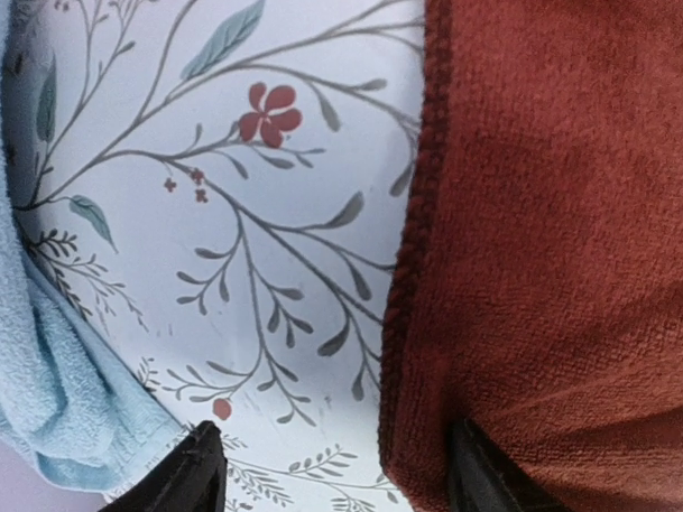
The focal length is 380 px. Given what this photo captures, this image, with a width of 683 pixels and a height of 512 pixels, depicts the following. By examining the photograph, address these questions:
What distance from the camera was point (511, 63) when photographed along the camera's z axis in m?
0.062

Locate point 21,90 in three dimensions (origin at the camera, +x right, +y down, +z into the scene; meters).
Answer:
(-0.122, -0.063, 0.101)

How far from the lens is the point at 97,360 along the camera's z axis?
12.2 centimetres

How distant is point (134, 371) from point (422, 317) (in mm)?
110

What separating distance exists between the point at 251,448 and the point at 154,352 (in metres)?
0.048

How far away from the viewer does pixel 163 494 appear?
0.191 ft

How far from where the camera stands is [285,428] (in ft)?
0.368

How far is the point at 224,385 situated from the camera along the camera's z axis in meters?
0.113

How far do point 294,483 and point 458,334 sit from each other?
8.8 centimetres

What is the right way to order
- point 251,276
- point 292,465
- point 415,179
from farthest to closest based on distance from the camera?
point 292,465 → point 251,276 → point 415,179

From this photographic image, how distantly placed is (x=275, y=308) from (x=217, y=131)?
0.047 m

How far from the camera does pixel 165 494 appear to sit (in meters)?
0.059

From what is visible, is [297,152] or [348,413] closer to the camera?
[297,152]

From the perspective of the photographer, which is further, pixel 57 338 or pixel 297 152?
pixel 57 338

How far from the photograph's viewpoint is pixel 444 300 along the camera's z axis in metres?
0.080

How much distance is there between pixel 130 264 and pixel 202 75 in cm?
6.3

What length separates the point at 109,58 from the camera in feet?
0.284

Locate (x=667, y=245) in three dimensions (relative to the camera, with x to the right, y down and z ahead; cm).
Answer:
(7.0, -0.2, 6.2)

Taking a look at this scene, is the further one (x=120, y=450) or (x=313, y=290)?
(x=120, y=450)

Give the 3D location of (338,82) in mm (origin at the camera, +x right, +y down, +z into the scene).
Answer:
(-1, -36, 74)

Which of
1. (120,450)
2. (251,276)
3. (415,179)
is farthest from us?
(120,450)

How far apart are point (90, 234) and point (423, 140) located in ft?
0.357

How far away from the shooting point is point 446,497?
92 mm
